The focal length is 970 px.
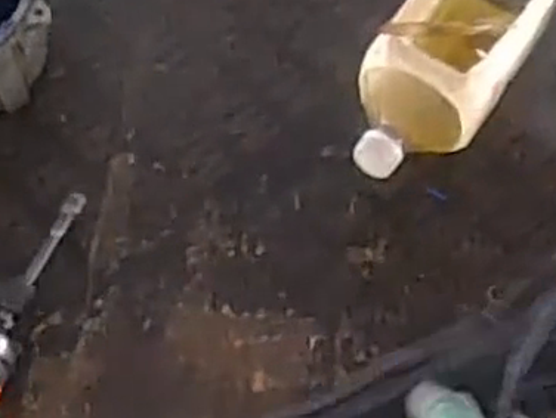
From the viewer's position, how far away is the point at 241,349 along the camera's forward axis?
64.5 centimetres

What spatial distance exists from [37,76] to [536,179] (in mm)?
388

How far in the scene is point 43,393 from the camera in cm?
62.9

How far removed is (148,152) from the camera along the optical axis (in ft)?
2.377

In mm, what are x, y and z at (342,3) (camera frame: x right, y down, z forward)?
(53, -168, 798)

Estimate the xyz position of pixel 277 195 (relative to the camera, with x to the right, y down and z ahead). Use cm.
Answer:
(-0.1, -1.0, 71.1)

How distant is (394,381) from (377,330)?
135mm

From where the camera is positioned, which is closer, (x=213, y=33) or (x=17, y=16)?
(x=17, y=16)

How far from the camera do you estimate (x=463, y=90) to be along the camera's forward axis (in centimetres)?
66.3

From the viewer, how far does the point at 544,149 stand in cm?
73.4

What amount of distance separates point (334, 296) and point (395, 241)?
6.2 centimetres

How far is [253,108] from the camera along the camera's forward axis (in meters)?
0.748

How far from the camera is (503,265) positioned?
0.676 m

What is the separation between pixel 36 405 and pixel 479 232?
32.7 cm

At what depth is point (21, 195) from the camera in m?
0.703

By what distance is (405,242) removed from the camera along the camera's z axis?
68.9cm

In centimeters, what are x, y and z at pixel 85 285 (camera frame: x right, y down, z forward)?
(-13.3, 5.3, 66.8)

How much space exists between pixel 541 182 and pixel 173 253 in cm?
27.6

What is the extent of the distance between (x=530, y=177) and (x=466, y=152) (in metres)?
0.050

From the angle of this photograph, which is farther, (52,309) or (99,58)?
(99,58)

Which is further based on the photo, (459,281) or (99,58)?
(99,58)
